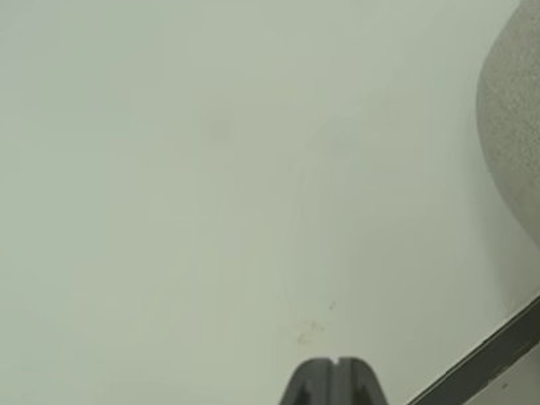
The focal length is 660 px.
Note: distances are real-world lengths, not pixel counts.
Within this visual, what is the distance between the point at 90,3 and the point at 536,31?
30.5cm

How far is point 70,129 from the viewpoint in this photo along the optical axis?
0.56 metres

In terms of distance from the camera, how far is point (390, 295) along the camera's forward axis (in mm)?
635

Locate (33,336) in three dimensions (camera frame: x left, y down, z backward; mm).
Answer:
(216, 123, -627)

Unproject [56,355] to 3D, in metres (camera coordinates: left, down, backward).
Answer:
(0.201, 0.143, -0.637)

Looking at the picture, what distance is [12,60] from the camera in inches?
21.01

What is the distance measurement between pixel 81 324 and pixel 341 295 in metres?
0.24

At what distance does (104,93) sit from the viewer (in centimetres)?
54.5

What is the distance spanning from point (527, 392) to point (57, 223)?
47.4 cm

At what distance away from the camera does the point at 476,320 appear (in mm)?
655

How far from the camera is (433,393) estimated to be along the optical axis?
2.249 feet

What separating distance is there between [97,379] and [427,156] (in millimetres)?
380

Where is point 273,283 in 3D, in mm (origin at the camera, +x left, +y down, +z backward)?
(-4, 73, -620)

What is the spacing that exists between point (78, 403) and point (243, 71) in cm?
36.3

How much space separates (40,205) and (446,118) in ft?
1.12

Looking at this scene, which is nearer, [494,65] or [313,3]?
[494,65]

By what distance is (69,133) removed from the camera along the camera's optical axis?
555 mm

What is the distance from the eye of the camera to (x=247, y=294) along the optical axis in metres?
0.62

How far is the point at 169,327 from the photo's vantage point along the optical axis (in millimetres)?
633
